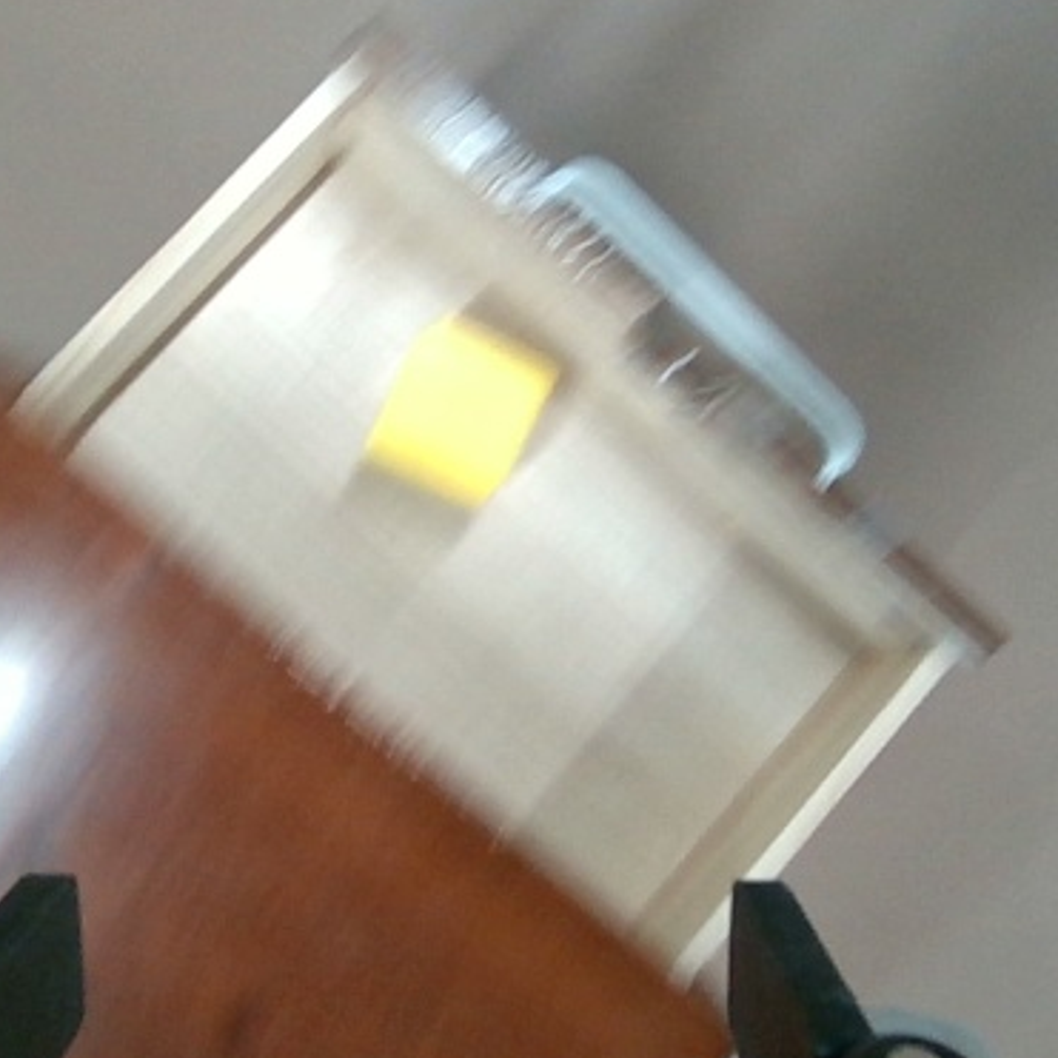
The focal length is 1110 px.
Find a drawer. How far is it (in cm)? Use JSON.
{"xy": [651, 651], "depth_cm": 46.8}
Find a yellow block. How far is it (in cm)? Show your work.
Position in the image: (469, 394)
Endpoints: (425, 485), (497, 333)
Span in pixels = √((497 − 425)² + (485 − 333)²) = 168 px
Real span ≈ 6.3 cm
Distance = focal length × real span ÷ span in pixels = 1110 × 6.3 ÷ 168 = 41.6 cm
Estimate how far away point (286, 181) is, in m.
0.423
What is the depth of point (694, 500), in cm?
47.0
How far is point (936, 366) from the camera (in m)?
0.596
